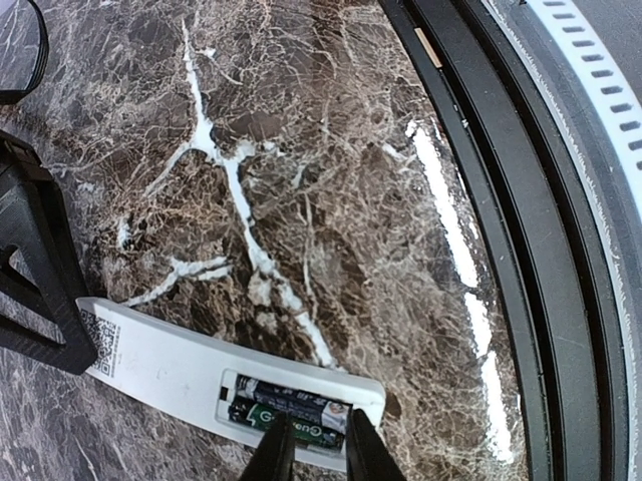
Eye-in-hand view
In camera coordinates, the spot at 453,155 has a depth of 14.0 centimeters.
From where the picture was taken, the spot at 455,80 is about 14.5 centimeters away.
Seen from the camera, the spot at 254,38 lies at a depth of 17.0 centimeters.
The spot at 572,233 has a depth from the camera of 12.4 centimeters.
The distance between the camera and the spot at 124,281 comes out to 16.0 centimeters.
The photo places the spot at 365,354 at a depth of 13.4 centimeters.
